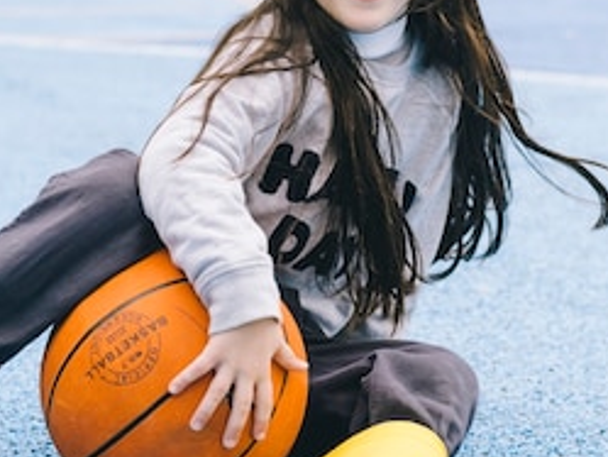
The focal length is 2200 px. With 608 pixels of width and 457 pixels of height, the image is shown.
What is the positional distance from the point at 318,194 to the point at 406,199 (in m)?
0.17

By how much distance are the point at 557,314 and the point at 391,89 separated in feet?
4.44

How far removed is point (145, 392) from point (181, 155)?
0.32 metres

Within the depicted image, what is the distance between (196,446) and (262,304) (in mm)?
231

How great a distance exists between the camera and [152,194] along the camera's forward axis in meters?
3.01

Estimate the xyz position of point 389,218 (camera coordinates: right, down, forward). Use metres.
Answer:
(0.12, -0.01, 3.20)

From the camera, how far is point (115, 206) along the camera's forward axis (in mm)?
3081

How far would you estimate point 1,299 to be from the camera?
3045mm

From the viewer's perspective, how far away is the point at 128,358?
2.96m

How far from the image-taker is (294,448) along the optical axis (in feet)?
11.2

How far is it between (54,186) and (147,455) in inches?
16.9

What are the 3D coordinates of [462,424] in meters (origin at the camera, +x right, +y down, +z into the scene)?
(0.23, 0.29, 3.23)

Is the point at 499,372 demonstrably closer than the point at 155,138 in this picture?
No

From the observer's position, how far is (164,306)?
297 centimetres

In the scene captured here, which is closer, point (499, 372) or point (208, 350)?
point (208, 350)

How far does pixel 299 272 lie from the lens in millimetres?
3285

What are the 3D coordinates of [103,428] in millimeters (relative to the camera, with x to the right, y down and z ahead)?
(-271, 270, 2982)

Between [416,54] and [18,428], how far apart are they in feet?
2.89

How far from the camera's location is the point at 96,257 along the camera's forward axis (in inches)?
121

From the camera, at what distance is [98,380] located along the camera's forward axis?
2981mm
